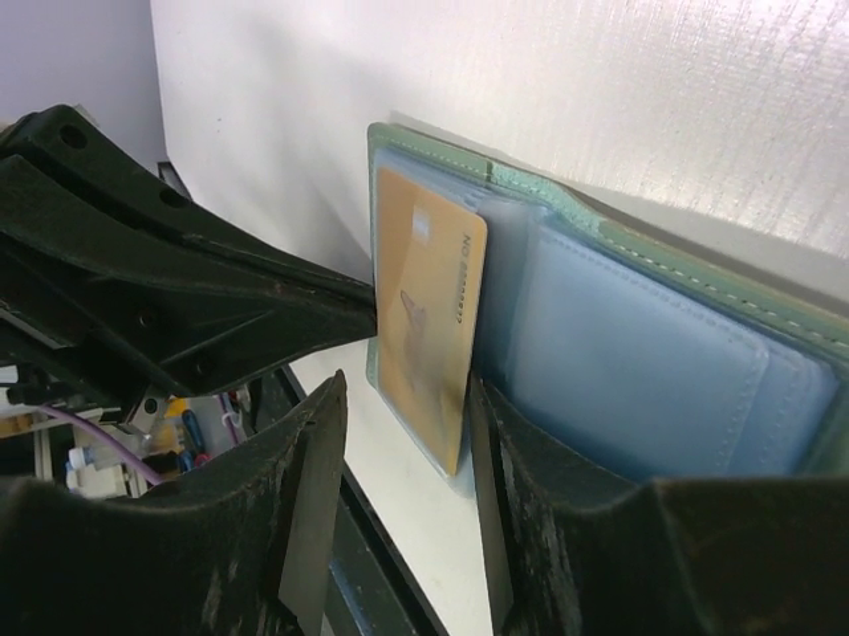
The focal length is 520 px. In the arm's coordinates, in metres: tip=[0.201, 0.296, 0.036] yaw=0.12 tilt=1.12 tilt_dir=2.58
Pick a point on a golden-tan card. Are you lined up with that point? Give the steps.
Golden-tan card: at (431, 241)
Where the gripper would land if lowered vertically: (442, 380)
Offset right in the image ≈ 0.000 m
Offset up in the image ≈ 0.041 m
Image right, in the arm's axes = (cos(yaw), sin(yaw)) = (cos(0.12), sin(0.12)) = (0.993, 0.120)
Image up, in the arm's axes = (-sin(yaw), cos(yaw)) = (-0.120, 0.993)
Move = offset right × image right + offset up × image up = 0.000 × (0.993, 0.120) + 0.041 × (-0.120, 0.993) = (-0.005, 0.041) m
New position = tip + move = (0.201, 0.296) + (-0.005, 0.041) = (0.196, 0.337) m
Distance to move = √((-0.005)² + 0.041²) = 0.041 m
Lined up (within 0.02 m)? 0.041 ≥ 0.02, so no
